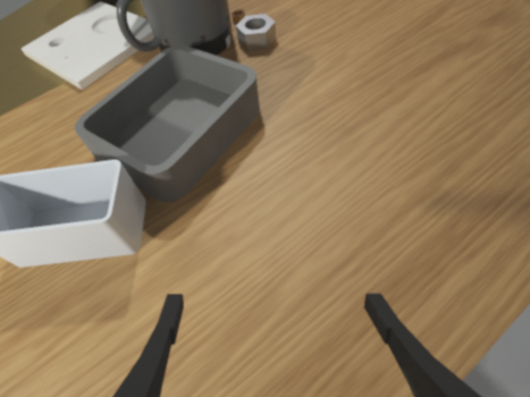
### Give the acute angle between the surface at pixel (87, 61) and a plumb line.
90°.

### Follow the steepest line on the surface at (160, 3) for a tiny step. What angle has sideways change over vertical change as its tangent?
1°.

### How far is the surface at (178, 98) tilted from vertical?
90°.

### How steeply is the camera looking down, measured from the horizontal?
57°.

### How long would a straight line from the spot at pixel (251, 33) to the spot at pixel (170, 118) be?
13.3 cm.

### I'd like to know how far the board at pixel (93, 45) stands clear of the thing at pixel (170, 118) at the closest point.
8.7 cm.

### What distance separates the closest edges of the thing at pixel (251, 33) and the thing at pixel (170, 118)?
6.5 cm.

